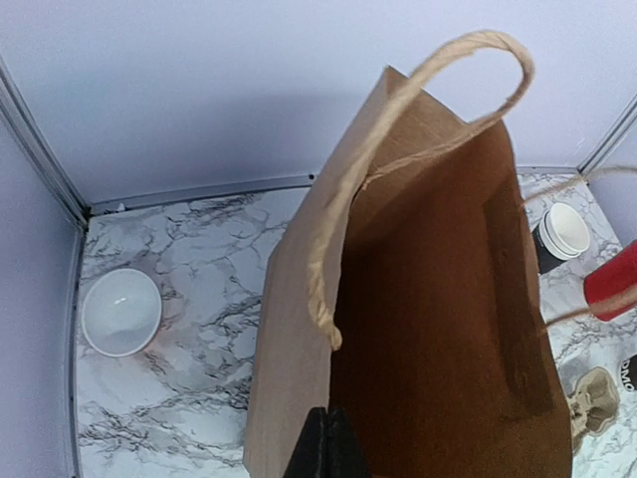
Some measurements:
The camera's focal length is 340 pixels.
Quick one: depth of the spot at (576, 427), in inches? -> 13.6 inches
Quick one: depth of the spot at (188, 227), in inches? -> 19.6 inches
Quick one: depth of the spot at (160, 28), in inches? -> 12.1 inches
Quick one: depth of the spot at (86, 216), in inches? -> 20.0 inches
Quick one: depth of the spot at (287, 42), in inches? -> 14.4 inches
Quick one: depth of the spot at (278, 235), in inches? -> 20.0 inches
